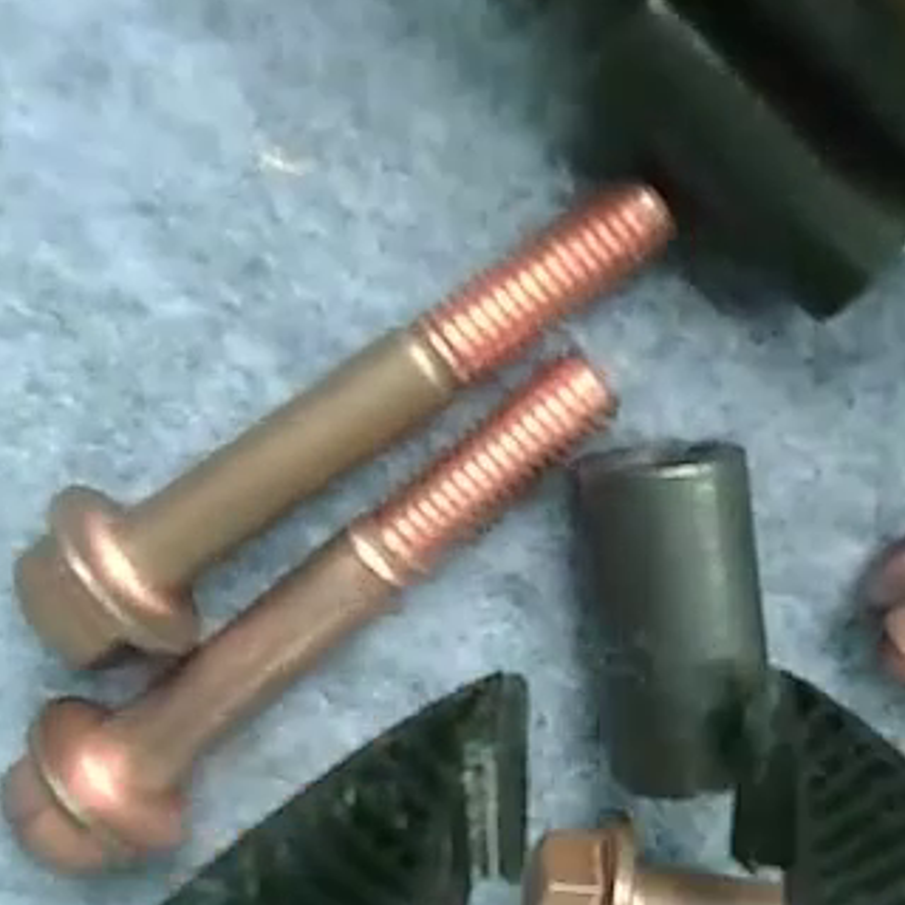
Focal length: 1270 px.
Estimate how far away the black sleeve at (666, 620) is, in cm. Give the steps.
True size ≈ 1.7 cm
Edges: (594, 628), (763, 611)
Size in the image = sqrt((763 - 594)^2 + (628 - 611)^2) = 170 px
Depth = focal length * true size / size in the image = 1270 * 1.7 / 170 = 12.7 cm
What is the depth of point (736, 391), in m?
0.137
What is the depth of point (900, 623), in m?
0.127
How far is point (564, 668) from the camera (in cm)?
14.1
